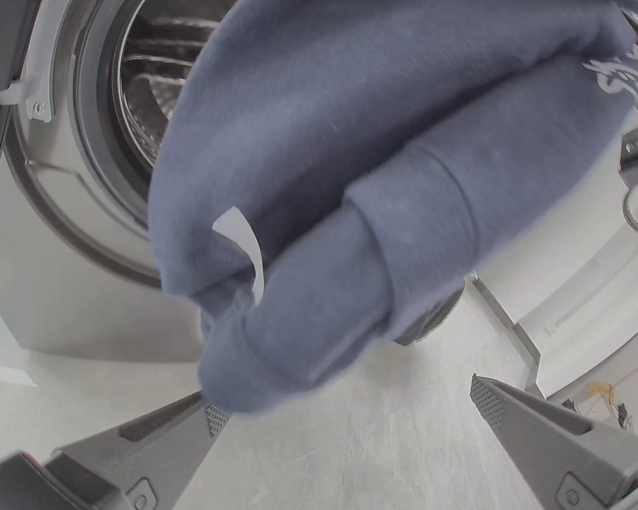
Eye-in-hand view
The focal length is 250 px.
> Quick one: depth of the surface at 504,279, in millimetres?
1799 mm, roughly.
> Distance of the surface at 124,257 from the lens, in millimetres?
It's 216 mm away.
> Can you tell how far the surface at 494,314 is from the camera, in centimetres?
That's 182.4 cm.
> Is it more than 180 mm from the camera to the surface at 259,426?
Yes.
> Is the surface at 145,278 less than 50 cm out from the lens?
Yes.
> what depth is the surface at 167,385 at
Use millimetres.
Roughly 373 mm from the viewpoint.
